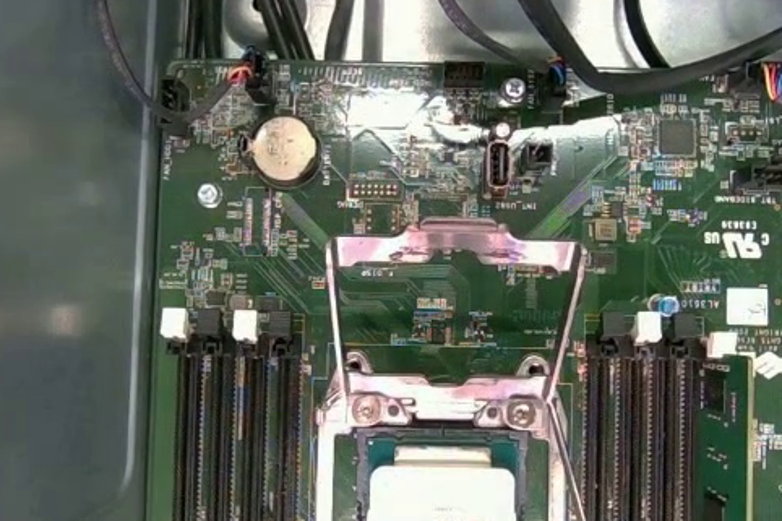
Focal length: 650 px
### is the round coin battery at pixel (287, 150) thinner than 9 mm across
no

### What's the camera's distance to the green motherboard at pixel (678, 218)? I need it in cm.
The green motherboard at pixel (678, 218) sits 20.2 cm from the camera.

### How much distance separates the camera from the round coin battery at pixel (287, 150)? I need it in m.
Relative to the camera, the round coin battery at pixel (287, 150) sits at a depth of 0.196 m.

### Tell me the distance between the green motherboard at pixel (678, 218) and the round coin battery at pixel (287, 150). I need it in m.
The segment joining the green motherboard at pixel (678, 218) and the round coin battery at pixel (287, 150) has a length of 0.124 m.

